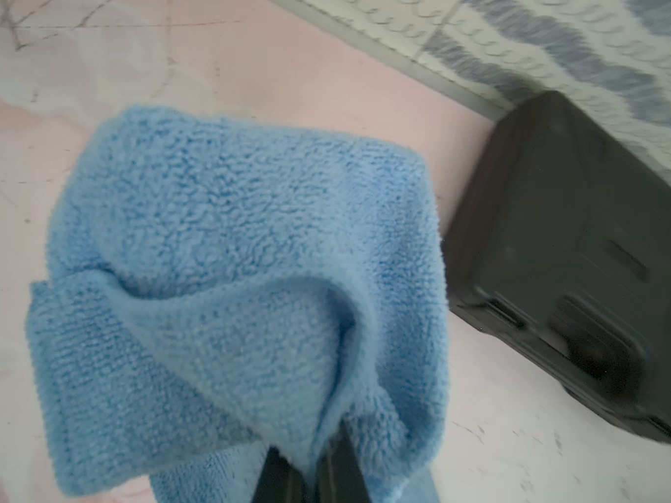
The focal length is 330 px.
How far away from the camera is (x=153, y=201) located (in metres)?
0.072

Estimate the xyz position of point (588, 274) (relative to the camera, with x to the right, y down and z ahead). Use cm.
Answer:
(19.3, 1.6, 27.3)

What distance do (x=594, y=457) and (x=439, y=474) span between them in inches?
6.47

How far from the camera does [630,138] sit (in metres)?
0.364

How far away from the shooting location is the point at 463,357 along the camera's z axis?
0.306 m

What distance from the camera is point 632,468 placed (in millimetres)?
348

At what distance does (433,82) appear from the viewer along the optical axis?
1.144 ft

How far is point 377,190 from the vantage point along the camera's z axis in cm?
10.0

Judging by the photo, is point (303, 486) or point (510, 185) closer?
point (303, 486)

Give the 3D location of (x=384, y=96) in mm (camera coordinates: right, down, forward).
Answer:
(45, -138, 315)

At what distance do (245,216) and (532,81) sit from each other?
1.181 feet

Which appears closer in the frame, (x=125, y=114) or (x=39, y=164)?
(x=125, y=114)

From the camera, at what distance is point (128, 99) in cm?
24.3

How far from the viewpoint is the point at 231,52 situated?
0.274 metres

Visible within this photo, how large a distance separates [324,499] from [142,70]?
299mm

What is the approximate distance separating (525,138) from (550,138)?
0.017m

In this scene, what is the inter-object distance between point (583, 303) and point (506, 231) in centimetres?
8.2

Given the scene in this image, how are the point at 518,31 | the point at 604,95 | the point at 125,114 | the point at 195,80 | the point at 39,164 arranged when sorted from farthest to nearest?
the point at 604,95 → the point at 518,31 → the point at 195,80 → the point at 39,164 → the point at 125,114

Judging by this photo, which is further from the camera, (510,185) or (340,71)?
(340,71)

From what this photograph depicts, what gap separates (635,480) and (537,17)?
405 millimetres

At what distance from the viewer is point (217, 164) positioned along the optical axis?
7.6 centimetres

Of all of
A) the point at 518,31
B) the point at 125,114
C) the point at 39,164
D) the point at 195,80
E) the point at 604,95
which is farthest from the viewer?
the point at 604,95

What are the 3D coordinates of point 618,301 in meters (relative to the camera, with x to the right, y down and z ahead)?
(0.218, 0.036, 0.279)
